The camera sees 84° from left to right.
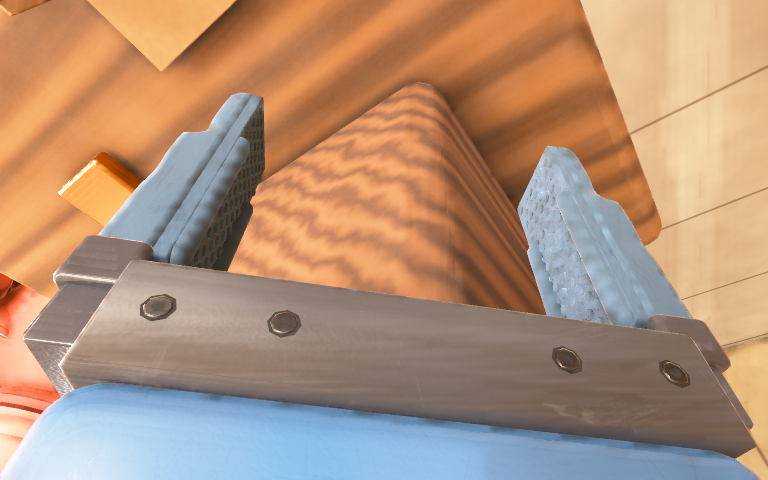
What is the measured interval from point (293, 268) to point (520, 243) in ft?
0.531

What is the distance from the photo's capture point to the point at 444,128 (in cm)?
24.7

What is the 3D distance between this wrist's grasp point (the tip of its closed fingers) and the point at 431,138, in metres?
0.085

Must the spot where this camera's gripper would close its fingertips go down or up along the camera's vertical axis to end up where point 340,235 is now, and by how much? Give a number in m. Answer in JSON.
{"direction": "down", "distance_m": 0.027}

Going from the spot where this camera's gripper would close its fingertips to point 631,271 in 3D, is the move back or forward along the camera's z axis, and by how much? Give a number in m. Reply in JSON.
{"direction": "back", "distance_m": 0.051}

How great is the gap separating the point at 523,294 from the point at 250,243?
167 millimetres

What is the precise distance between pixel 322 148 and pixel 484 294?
18.3 cm

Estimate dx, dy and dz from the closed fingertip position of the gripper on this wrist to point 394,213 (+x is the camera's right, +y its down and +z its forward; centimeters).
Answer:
(-0.1, 1.8, 3.8)

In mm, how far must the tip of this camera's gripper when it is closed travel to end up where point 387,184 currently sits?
59

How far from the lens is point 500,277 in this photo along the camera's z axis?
0.202m

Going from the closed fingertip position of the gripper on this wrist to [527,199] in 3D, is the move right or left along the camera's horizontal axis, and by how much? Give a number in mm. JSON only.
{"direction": "right", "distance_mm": 46}

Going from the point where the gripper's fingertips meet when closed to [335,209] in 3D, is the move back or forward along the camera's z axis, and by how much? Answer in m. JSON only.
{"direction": "forward", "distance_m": 0.077}

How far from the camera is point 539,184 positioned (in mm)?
145

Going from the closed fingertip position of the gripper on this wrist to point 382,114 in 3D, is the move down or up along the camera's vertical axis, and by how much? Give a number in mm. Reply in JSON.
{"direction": "up", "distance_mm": 52}

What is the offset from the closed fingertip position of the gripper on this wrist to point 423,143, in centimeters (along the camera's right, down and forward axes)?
(1.5, -2.1, 7.3)

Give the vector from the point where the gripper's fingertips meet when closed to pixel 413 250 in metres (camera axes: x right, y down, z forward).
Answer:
(0.005, 0.033, 0.014)

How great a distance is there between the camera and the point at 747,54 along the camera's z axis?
100.3cm

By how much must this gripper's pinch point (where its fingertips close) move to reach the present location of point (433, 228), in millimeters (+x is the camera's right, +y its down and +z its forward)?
(14, 25, 22)

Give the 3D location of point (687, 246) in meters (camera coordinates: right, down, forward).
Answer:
(1.001, 0.021, 1.407)

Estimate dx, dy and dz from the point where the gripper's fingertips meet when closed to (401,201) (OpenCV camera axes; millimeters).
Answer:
(2, 12, 41)
